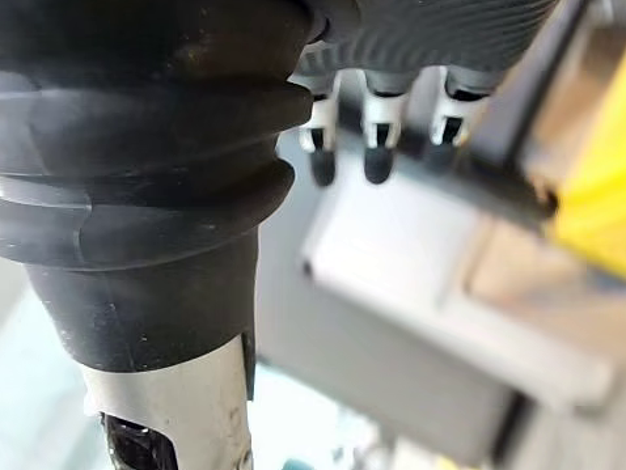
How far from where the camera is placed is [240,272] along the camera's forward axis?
0.252 feet

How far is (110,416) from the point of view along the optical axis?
7.8 centimetres

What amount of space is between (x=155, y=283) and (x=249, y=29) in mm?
43

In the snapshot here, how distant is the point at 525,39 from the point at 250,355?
3.70 inches

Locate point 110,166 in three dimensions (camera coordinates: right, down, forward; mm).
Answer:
(-27, -9, 55)

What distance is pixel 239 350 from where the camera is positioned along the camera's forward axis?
0.277ft

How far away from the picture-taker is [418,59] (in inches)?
3.66

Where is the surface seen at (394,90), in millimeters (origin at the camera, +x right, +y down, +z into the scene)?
(28, -50, 135)

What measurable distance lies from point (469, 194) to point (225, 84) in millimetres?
310

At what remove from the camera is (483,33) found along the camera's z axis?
3.29 inches

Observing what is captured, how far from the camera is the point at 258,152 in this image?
0.222 feet

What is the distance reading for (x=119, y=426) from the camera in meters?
0.078

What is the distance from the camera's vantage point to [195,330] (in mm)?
75

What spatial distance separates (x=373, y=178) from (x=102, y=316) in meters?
0.138

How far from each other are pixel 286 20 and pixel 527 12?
2.03 inches

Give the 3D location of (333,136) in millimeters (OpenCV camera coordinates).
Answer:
(9, -42, 169)

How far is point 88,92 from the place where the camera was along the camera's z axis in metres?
0.052

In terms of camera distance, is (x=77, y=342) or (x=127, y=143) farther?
(x=77, y=342)

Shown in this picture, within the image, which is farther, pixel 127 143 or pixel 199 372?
pixel 199 372

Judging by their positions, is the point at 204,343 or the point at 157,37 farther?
the point at 204,343

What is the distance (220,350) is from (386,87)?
0.099m
